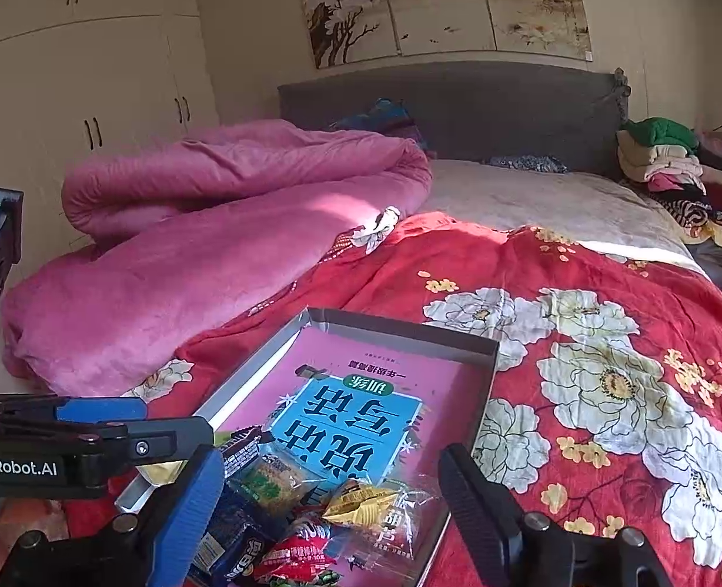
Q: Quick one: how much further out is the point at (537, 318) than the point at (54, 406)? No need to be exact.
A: 27cm
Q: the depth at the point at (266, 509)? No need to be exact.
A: 20cm
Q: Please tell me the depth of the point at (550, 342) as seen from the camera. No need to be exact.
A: 36cm
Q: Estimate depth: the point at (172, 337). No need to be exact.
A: 40cm
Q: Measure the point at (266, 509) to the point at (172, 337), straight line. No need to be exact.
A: 28cm
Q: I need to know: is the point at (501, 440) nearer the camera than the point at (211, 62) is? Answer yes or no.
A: Yes
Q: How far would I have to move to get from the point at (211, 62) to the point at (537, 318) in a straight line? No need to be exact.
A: 314cm
